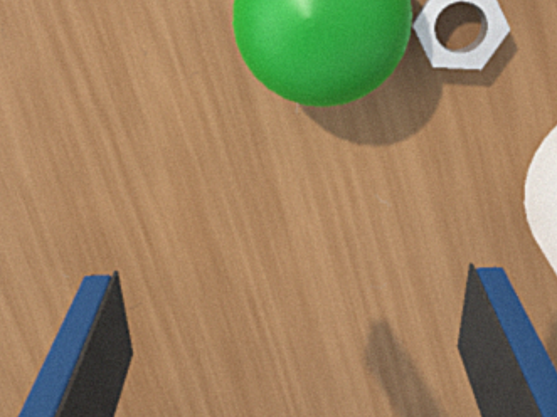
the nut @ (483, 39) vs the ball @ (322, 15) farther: the nut
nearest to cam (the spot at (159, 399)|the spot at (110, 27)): the spot at (110, 27)
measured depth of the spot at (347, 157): 25.6 centimetres
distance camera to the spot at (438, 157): 24.8 centimetres
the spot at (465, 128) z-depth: 24.1 centimetres
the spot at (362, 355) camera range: 29.1 centimetres
